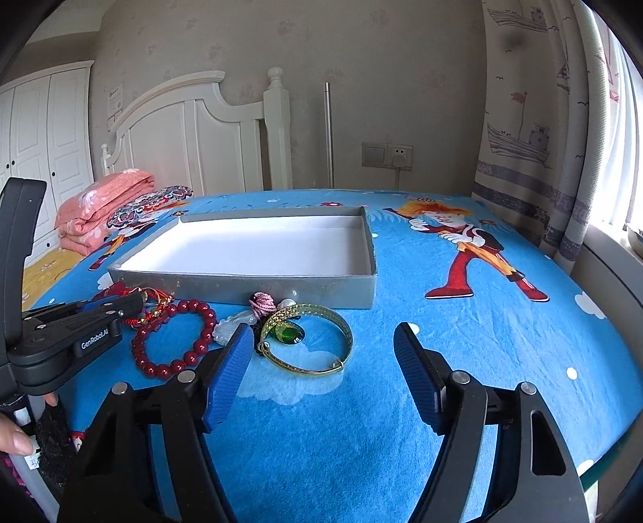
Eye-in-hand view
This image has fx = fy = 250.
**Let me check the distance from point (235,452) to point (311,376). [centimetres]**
Approximately 6.5 cm.

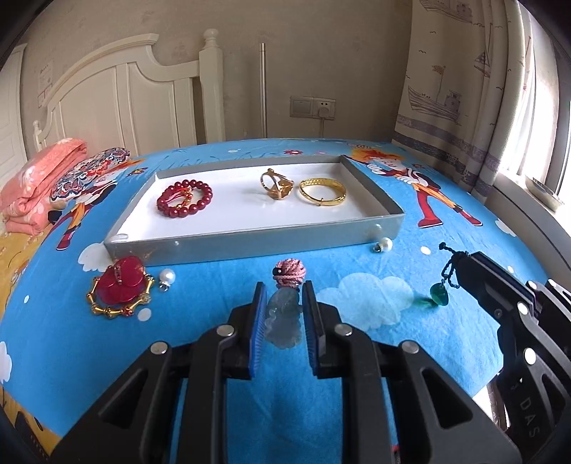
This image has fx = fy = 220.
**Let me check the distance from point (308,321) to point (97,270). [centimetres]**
Approximately 22.1 cm.

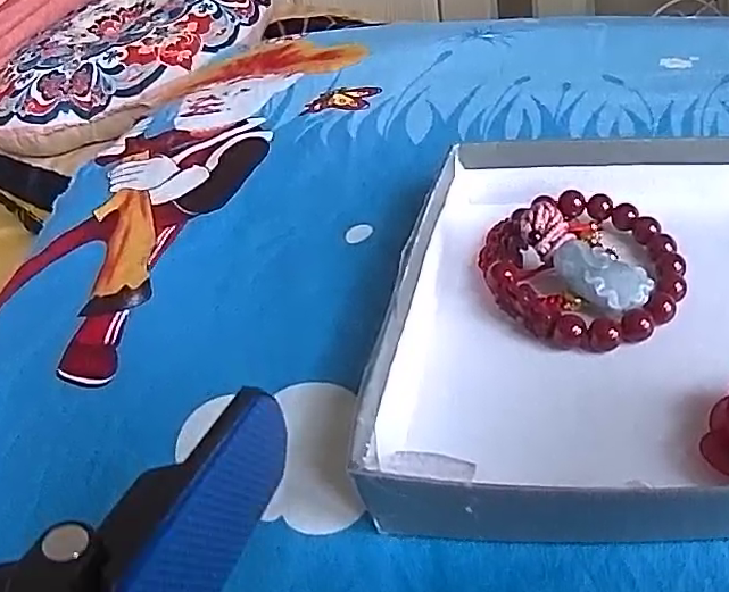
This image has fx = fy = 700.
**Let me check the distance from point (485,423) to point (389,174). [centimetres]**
Approximately 16.7 cm.

